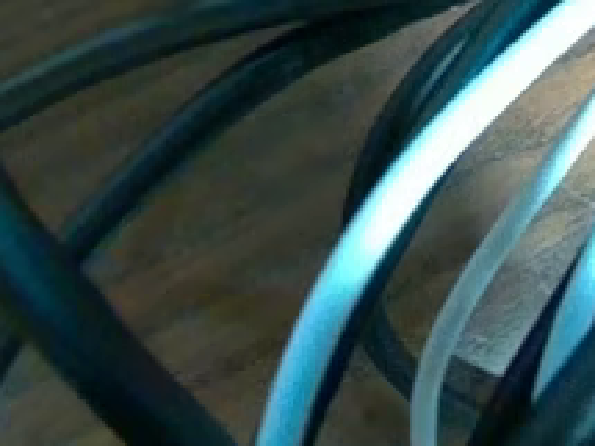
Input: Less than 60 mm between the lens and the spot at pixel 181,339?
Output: no
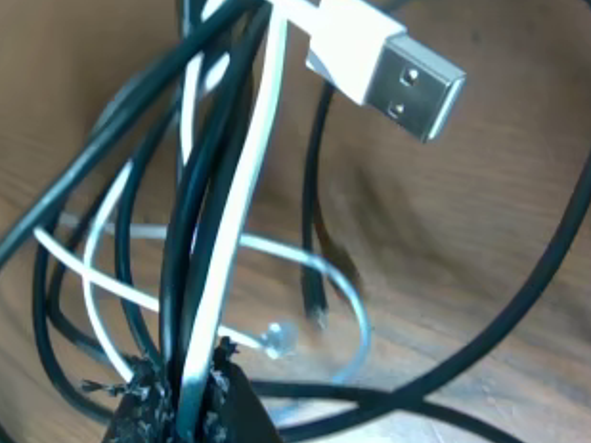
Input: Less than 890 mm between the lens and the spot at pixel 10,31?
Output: yes
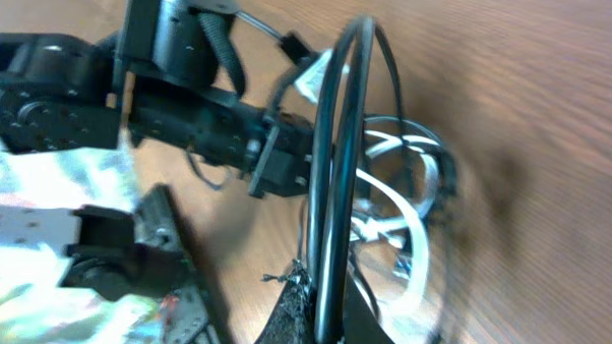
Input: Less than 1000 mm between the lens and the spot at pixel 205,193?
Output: yes
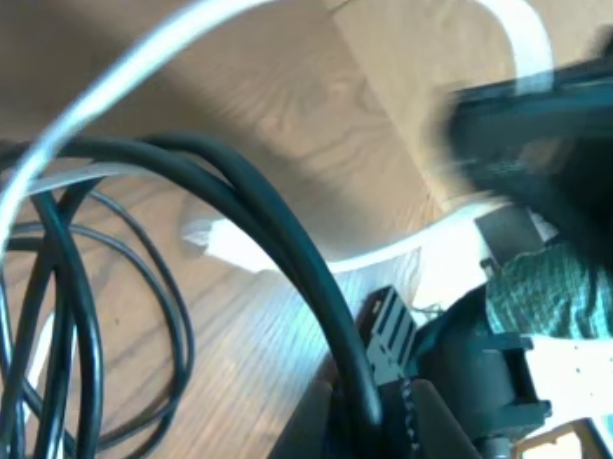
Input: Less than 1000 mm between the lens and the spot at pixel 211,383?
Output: yes
